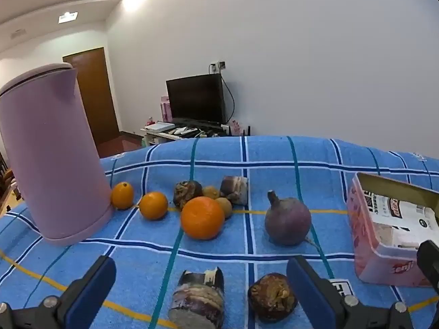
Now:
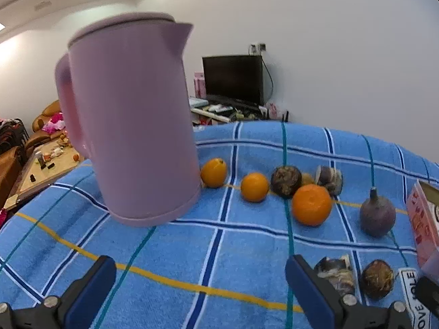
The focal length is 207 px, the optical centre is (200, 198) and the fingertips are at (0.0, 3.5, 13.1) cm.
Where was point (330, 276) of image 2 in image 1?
[179, 291]
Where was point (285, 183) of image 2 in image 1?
[183, 199]
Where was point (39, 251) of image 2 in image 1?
out of view
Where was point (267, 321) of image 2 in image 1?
out of view
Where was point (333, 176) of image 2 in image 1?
[235, 185]
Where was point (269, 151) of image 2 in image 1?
[177, 169]
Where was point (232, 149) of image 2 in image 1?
[143, 171]
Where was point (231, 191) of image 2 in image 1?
[135, 211]
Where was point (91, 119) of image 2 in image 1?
[15, 161]
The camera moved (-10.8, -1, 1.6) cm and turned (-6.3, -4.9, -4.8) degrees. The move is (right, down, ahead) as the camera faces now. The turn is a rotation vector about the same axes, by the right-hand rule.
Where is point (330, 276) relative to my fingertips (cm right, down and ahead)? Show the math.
In image 1: (179, 291)
Lens distortion: too large to triangulate
Estimated depth: about 13.0 cm
Right of the camera: about 10.2 cm
Down from the camera: about 6.1 cm
From the fingertips = (right, down, depth) - fingertips = (10.2, 6.1, 13.0) - (0.0, 3.5, 13.1) = (10.2, 2.6, -0.1) cm
Would closing now pinch that exact spot? no
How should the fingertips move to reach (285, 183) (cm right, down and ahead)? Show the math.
In image 1: (183, 199)
Lens distortion: too large to triangulate
Estimated depth: about 24.9 cm
Right of the camera: about 11.0 cm
Down from the camera: about -1.9 cm
From the fingertips = (right, down, depth) - fingertips = (11.0, -1.9, 24.9) - (0.0, 3.5, 13.1) = (11.0, -5.4, 11.8) cm
Would closing now pinch that exact spot? no
